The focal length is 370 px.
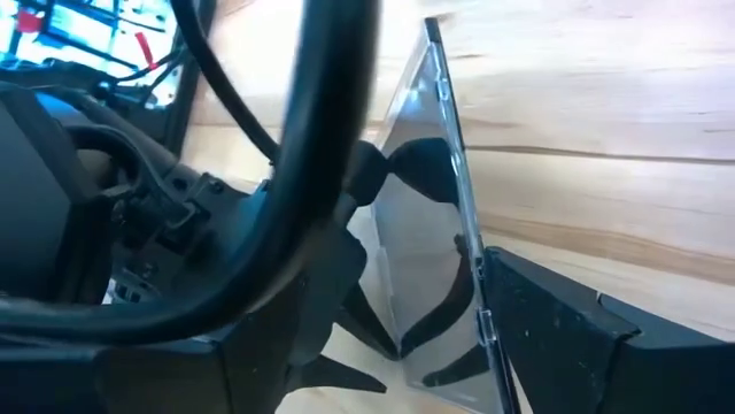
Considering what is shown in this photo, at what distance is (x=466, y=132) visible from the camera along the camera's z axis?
0.210m

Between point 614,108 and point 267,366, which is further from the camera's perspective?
point 614,108

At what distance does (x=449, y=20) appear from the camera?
0.228 m

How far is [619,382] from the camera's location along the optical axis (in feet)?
0.187

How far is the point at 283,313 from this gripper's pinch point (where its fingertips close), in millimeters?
38

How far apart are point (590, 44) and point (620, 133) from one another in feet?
0.152

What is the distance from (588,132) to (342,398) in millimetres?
212

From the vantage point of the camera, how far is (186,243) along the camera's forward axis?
15.1 centimetres

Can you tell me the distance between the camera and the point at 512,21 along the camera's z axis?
20.0 cm

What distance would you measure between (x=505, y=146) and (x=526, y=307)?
12.9 cm

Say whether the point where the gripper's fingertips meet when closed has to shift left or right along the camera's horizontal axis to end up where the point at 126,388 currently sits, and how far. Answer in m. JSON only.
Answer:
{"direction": "left", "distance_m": 0.035}

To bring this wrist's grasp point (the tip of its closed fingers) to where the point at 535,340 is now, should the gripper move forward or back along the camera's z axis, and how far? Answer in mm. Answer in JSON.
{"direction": "back", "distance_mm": 30}

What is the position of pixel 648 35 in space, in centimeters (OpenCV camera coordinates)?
(12.1, -7.4, 15.8)

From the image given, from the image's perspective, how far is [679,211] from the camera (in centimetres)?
14.3

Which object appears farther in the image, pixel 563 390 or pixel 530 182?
pixel 530 182

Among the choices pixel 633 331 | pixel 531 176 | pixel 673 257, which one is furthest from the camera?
pixel 531 176

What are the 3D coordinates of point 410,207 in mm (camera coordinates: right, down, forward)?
(21, 0, 173)

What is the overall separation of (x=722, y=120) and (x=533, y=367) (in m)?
0.132

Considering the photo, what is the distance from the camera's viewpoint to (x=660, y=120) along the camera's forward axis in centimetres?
15.1

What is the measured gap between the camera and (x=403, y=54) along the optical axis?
0.250m

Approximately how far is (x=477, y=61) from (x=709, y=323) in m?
0.160

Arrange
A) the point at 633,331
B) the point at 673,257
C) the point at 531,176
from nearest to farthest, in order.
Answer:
1. the point at 633,331
2. the point at 673,257
3. the point at 531,176

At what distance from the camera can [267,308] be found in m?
0.077

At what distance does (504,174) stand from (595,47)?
0.070 meters

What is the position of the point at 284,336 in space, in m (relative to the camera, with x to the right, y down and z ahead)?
(-0.019, 0.030, 0.087)

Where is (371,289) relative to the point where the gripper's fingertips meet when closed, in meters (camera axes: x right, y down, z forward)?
(-0.007, 0.033, 0.126)
